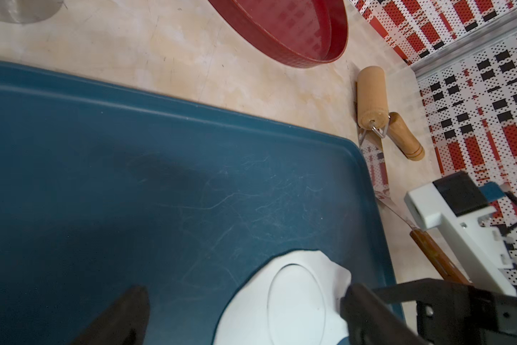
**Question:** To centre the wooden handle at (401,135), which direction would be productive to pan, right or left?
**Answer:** right

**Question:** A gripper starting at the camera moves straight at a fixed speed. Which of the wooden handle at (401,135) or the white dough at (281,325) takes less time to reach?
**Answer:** the white dough

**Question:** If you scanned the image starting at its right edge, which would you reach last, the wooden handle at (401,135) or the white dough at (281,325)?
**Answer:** the white dough

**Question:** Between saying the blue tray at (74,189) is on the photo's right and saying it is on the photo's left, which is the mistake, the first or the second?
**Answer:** the first

